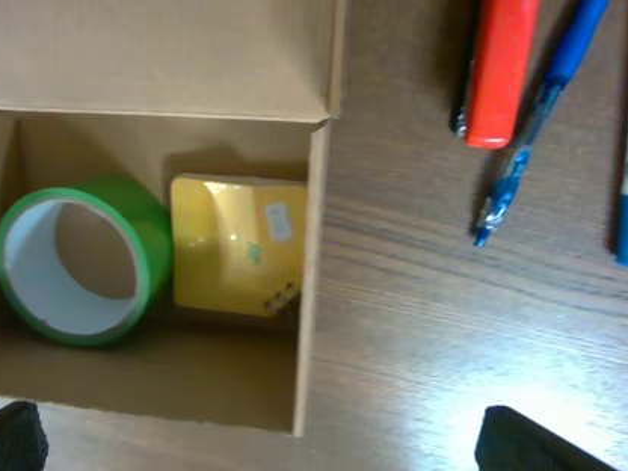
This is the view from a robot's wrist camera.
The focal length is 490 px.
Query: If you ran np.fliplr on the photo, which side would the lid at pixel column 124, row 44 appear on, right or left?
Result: right
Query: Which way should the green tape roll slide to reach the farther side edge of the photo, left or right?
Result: right
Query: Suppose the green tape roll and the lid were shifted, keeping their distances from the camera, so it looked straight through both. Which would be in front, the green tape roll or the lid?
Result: the lid
